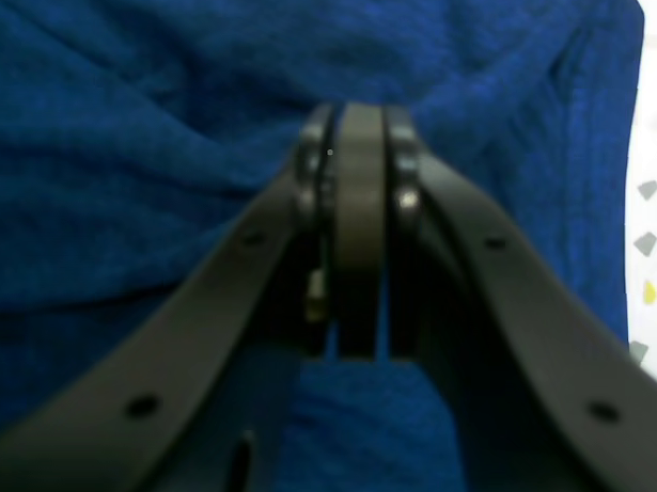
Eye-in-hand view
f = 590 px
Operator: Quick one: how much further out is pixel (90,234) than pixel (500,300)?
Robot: My estimate is 11.8cm.
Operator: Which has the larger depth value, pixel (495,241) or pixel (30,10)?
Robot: That's pixel (30,10).
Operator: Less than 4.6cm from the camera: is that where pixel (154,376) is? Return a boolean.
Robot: False
